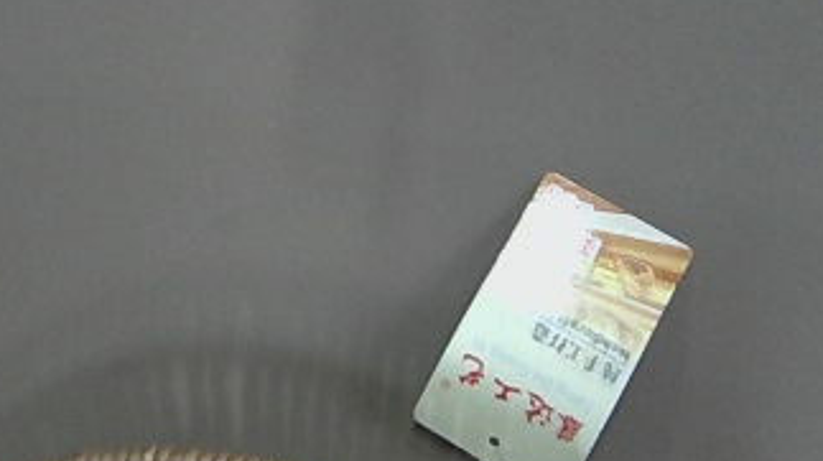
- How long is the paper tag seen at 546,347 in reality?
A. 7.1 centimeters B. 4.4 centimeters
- A
